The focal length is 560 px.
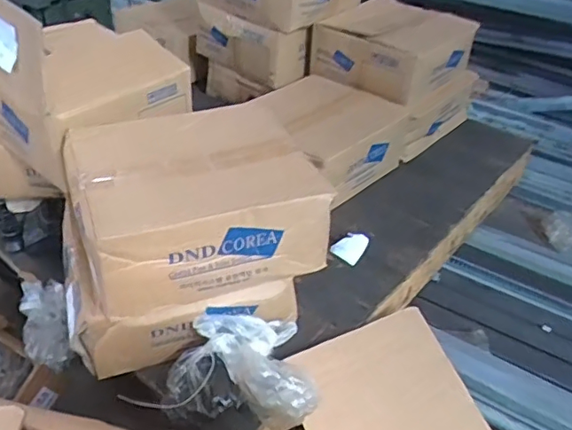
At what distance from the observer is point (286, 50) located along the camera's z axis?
4.380 ft

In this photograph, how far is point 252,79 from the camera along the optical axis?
140.5 centimetres

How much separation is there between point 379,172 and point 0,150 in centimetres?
76.3

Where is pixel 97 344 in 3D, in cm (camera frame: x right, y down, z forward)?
(-25.7, 17.6, 76.0)

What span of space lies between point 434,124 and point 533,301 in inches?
20.04

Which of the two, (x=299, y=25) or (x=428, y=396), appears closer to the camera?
(x=428, y=396)

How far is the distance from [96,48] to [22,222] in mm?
342

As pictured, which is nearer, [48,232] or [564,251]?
[48,232]

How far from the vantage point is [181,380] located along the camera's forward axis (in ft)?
2.441

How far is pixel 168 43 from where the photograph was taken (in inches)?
60.90

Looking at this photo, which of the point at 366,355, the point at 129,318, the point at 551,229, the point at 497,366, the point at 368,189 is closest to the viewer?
the point at 129,318

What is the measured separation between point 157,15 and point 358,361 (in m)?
1.164

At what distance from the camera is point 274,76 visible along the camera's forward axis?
4.451ft

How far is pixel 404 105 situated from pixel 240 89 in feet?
1.467

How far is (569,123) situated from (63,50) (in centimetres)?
170.8

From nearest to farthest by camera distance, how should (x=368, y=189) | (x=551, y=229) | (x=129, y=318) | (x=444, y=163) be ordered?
(x=129, y=318), (x=368, y=189), (x=444, y=163), (x=551, y=229)

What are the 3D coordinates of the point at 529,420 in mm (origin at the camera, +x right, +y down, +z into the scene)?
(394, 332, 908)

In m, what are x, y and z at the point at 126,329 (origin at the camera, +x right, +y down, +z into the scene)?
(-0.212, 0.152, 0.742)

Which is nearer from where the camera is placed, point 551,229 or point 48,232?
point 48,232

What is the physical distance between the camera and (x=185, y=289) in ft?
2.349

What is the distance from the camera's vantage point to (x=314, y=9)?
1.310 meters

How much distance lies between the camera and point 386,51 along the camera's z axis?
1230mm

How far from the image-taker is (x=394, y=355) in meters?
0.903
